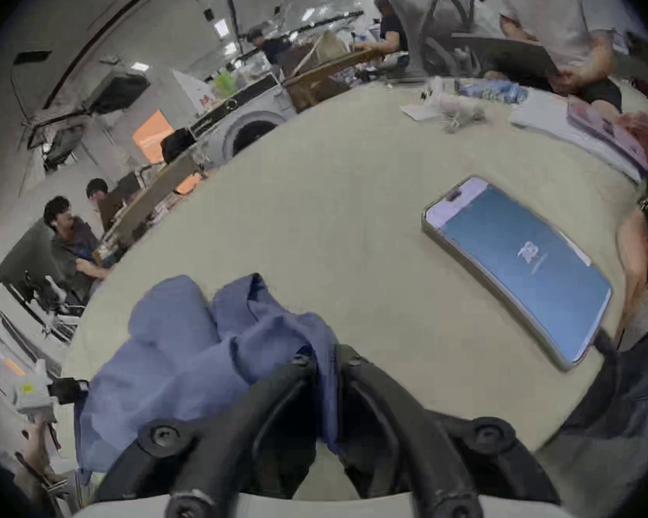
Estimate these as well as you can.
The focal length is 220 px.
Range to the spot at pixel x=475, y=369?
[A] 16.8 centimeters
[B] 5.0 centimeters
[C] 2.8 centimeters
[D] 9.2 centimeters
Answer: D
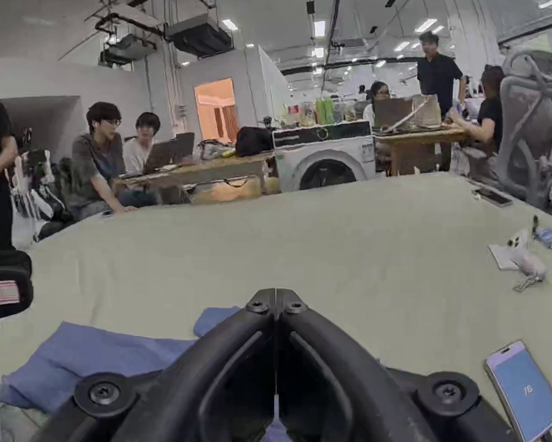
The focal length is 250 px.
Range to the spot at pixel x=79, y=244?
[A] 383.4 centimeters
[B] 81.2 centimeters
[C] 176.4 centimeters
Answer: B
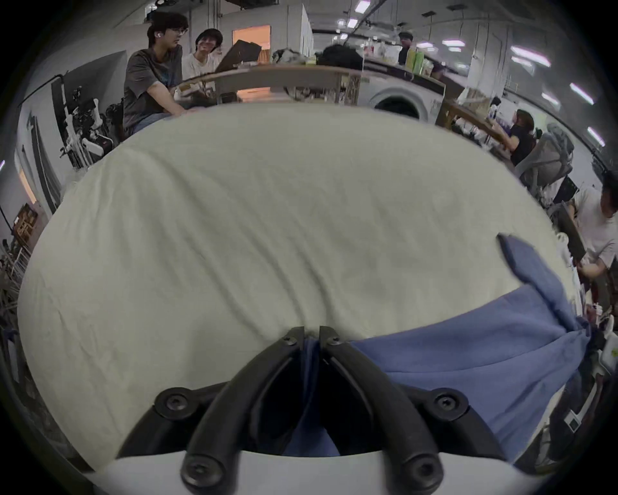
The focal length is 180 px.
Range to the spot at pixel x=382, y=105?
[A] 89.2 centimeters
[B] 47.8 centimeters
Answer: A
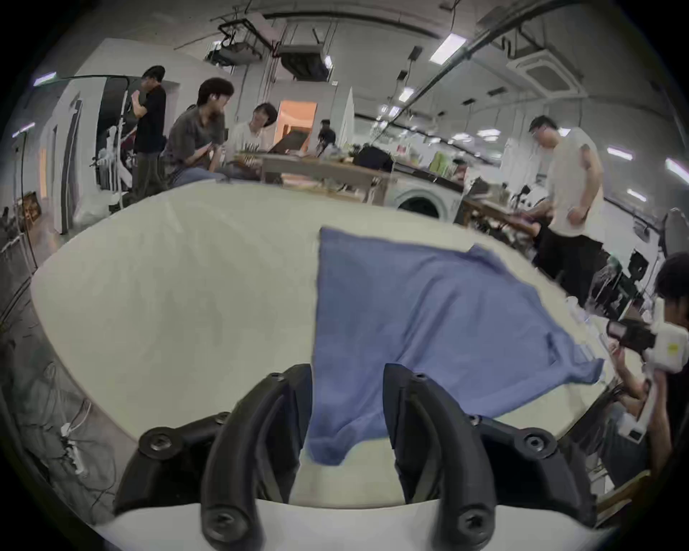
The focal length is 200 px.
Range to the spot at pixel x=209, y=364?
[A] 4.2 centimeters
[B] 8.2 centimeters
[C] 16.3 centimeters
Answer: C
